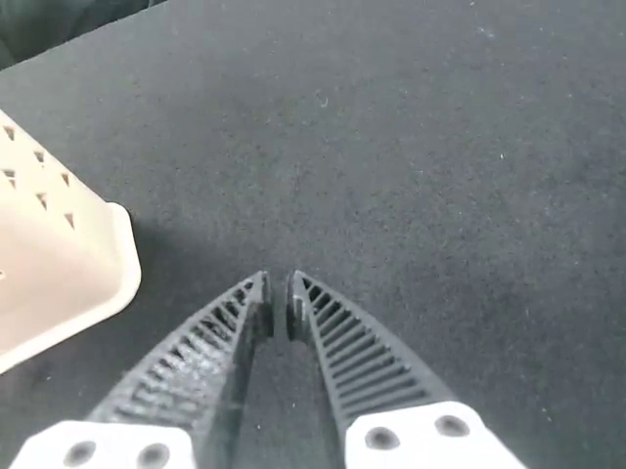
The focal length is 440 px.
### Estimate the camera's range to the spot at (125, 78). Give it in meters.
0.301 metres

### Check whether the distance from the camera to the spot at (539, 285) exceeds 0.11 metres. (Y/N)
Y

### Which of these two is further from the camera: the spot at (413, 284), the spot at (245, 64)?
the spot at (245, 64)

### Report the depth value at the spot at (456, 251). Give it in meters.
0.182 metres

